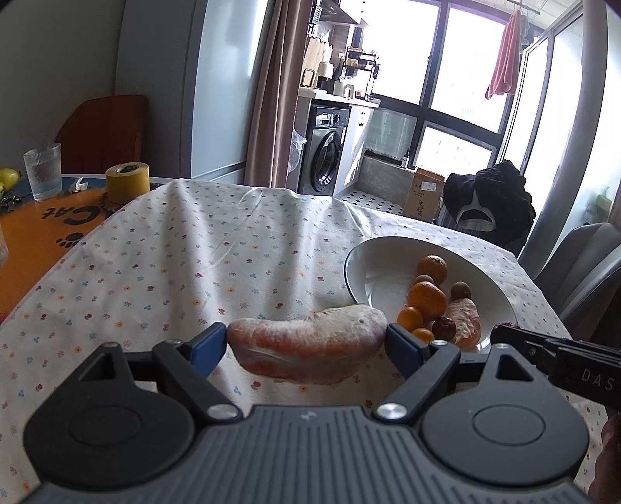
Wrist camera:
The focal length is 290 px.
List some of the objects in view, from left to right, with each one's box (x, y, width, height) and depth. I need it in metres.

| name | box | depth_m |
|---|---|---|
| brown chair | [56, 95, 92, 79] | 0.781 |
| yellow tape roll | [105, 162, 45, 43] | 0.383 |
| brown curtain | [245, 0, 67, 187] | 1.135 |
| black washing machine | [297, 106, 53, 90] | 1.686 |
| white bowl | [344, 236, 173, 115] | 0.324 |
| orange fruit | [397, 307, 26, 25] | 0.253 |
| cardboard box | [402, 168, 42, 55] | 2.283 |
| orange fruit | [407, 281, 41, 40] | 0.262 |
| orange fruit | [411, 328, 24, 15] | 0.234 |
| orange fruit | [416, 255, 32, 31] | 0.320 |
| dark red fruit | [432, 316, 24, 25] | 0.248 |

